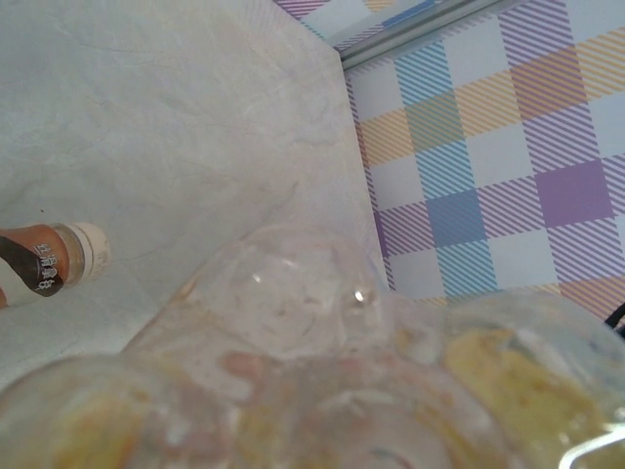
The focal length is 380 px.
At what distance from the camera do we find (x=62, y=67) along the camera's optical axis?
235mm

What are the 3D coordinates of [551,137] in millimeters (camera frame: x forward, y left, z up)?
(592, -381, 154)

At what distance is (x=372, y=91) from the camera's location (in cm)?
72.3

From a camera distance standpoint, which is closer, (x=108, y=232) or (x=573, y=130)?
(x=108, y=232)

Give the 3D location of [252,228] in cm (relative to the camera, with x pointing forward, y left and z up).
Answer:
(36.6, 5.2, 0.7)

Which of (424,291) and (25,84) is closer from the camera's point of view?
(25,84)

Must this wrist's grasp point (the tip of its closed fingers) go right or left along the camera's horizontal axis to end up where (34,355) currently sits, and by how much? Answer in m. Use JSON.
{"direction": "left", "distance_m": 0.139}

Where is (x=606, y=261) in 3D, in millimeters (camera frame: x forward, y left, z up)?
(569, -450, -38)

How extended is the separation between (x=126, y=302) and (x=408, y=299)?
1.867ft

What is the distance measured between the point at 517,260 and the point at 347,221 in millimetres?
302

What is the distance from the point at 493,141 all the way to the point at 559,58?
147 mm

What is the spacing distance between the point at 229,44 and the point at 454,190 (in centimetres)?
45.1

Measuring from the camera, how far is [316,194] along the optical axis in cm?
49.4

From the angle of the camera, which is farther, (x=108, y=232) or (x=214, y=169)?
(x=214, y=169)

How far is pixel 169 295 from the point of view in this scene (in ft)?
0.887

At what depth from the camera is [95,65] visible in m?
0.254

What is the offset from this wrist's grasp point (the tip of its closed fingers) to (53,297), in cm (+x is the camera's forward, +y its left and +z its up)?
(11.3, 13.8, 0.2)

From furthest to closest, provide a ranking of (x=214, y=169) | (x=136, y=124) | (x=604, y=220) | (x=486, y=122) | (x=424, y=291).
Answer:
(x=424, y=291) > (x=486, y=122) > (x=604, y=220) > (x=214, y=169) > (x=136, y=124)

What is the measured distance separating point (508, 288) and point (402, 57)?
44.6 centimetres

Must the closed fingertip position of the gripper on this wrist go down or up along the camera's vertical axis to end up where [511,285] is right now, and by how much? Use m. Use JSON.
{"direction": "down", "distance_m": 0.048}

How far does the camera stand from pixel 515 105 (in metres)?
0.612

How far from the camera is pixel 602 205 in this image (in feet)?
1.861

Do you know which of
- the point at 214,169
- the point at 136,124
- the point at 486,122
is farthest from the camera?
the point at 486,122

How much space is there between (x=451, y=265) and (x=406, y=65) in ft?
1.203

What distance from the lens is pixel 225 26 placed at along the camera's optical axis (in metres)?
0.392

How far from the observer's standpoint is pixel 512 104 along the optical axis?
61.4cm

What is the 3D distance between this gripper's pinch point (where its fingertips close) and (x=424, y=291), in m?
0.650
